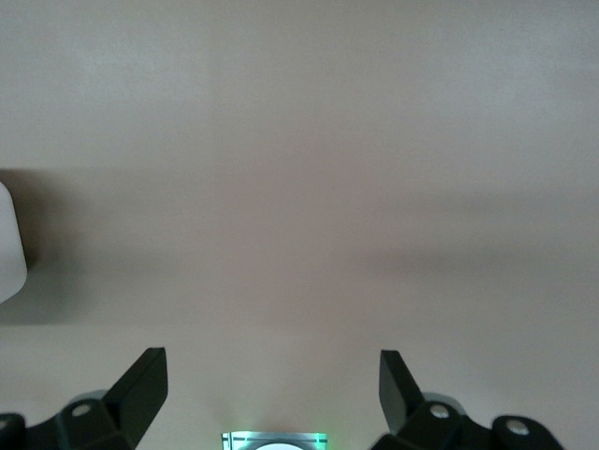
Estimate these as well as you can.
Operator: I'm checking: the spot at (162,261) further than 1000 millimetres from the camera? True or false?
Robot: false
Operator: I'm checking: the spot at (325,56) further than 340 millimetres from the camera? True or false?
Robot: true
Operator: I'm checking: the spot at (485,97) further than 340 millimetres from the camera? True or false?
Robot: true
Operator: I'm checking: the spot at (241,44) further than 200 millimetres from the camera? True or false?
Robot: true
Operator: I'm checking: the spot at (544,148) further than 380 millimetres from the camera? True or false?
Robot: true
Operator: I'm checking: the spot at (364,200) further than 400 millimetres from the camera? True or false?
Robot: true
